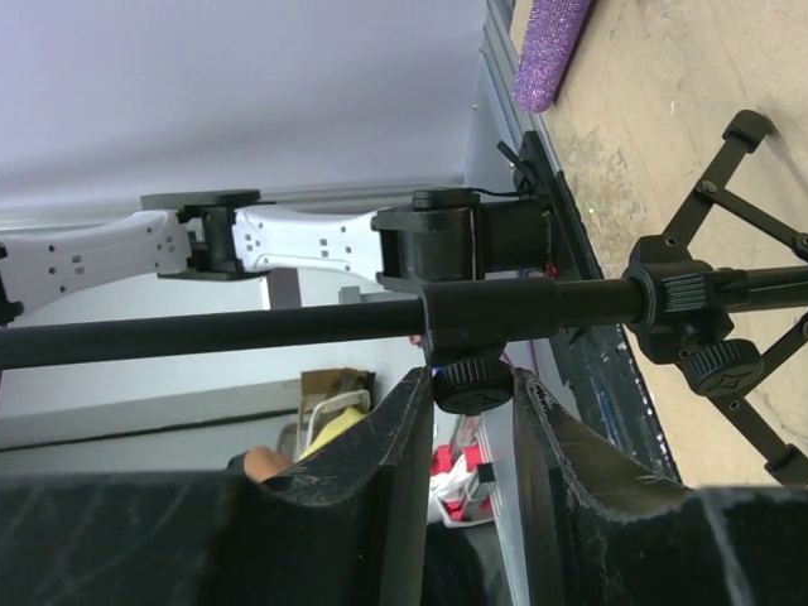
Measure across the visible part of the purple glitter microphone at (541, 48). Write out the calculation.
True size ≈ 3.6 cm
Edge pixels: (524, 42), (569, 59)
Size in the image = √((569 − 524)² + (59 − 42)²) = 48 px
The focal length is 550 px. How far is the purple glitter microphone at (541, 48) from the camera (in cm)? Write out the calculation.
Depth = focal length × true size / size in the image = 550 × 3.6 / 48 = 41.2 cm
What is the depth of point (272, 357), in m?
2.61
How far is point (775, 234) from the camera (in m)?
0.21
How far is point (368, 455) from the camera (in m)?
0.09
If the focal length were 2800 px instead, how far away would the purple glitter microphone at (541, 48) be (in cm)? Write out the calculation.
Depth = focal length × true size / size in the image = 2800 × 3.6 / 48 = 210.0 cm
